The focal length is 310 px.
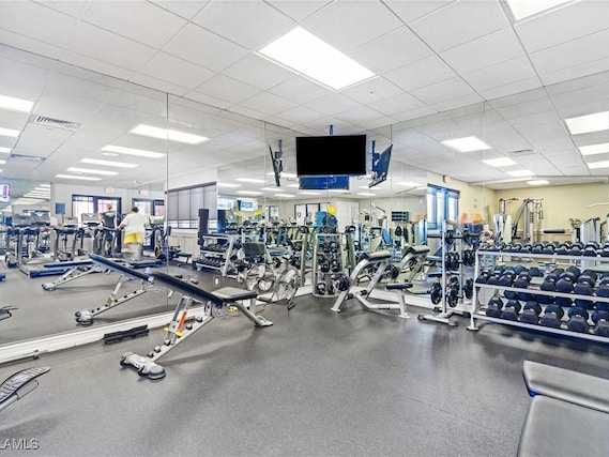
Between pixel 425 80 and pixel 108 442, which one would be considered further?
pixel 425 80

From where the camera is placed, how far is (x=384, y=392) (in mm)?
2372

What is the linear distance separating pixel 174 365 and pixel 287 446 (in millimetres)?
1487

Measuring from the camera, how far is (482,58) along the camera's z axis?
10.6ft

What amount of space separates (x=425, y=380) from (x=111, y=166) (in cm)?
735

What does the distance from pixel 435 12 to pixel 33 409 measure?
419cm

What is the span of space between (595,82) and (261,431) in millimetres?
5003

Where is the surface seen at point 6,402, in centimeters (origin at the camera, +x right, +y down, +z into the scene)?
(-174, 102, 185)

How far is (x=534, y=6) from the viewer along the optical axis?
98.0 inches

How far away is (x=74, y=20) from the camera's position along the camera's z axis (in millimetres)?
2700

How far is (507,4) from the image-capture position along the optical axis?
2.46 metres

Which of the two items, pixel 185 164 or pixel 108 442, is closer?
pixel 108 442

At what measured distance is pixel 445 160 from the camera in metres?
6.58

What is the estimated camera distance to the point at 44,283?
5.70 metres

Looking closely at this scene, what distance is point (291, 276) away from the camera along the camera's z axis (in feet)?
16.2

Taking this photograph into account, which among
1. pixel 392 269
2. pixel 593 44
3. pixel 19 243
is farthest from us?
pixel 19 243

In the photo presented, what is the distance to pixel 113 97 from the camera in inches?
164

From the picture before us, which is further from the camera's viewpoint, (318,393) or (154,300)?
(154,300)

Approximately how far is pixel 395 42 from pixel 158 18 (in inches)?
83.4

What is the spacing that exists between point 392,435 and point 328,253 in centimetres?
385

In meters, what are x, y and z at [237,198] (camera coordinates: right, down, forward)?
(-1.38, -0.61, 6.42)

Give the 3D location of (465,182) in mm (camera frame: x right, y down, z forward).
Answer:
(2899, -832, 5647)

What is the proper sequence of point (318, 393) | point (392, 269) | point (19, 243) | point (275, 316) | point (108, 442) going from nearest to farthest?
point (108, 442)
point (318, 393)
point (275, 316)
point (392, 269)
point (19, 243)
